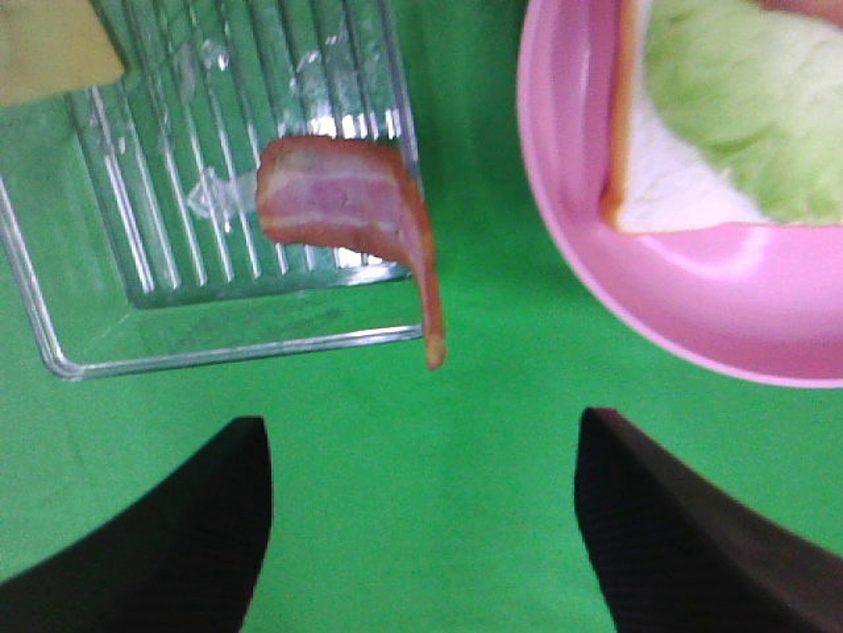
1. In the wrist image, what vertical offset does the cheese @ (57, 49) have from the end effector's pointing axis, in millimetres?
up by 69 millimeters
2. Distance and direction, both horizontal and vertical, from the gripper's aim to the bacon @ (329, 191), in millimetres?
left by 31 millimeters, up by 20 millimeters
